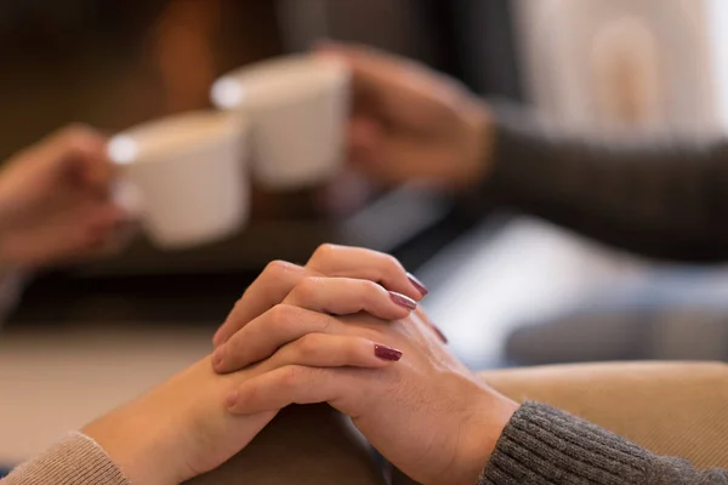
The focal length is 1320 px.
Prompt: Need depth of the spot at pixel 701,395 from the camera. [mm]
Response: 585

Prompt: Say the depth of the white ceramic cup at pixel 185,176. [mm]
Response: 781

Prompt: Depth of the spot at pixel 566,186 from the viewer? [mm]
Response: 938

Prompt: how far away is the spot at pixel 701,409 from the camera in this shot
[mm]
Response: 581

